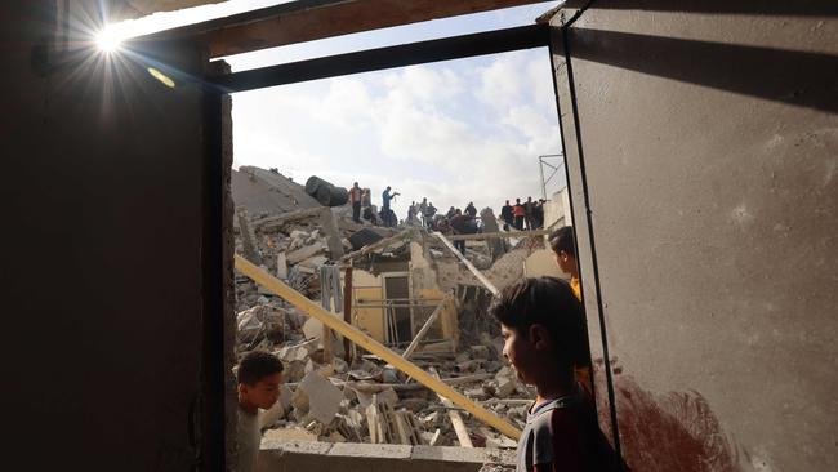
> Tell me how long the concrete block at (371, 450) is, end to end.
0.38 m
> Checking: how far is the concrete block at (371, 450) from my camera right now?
2.40 m
